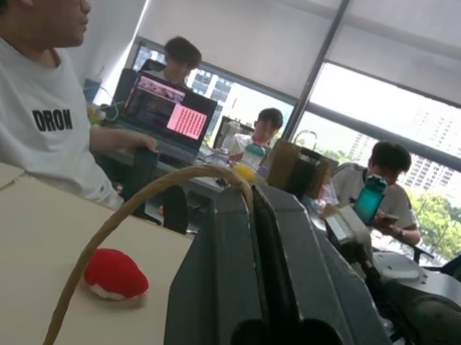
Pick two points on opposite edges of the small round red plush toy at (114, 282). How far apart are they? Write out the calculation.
True size ≈ 5.2 cm
Edge pixels: (107, 298), (128, 256)
Apparent size = √((128 − 107)² + (298 − 256)²) = 47 px
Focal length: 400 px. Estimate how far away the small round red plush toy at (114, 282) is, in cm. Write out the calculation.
Distance = focal length × true size / apparent size = 400 × 5.2 / 47 = 44.3 cm
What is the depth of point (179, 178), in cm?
10.6
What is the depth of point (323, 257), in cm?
6.8
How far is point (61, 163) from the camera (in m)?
0.96
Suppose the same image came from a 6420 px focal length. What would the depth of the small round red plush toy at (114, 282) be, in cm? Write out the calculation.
Distance = focal length × true size / apparent size = 6420 × 5.2 / 47 = 710.3 cm
